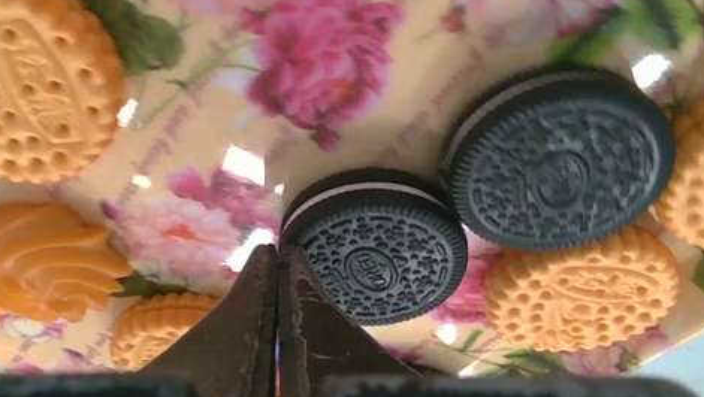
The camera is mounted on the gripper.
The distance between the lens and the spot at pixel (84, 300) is 167 mm.
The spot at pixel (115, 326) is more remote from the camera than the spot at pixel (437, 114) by 49 mm.
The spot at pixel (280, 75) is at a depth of 131 mm.
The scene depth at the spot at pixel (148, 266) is 177 mm.
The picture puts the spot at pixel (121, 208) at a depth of 159 mm.
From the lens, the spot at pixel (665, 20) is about 128 mm away.
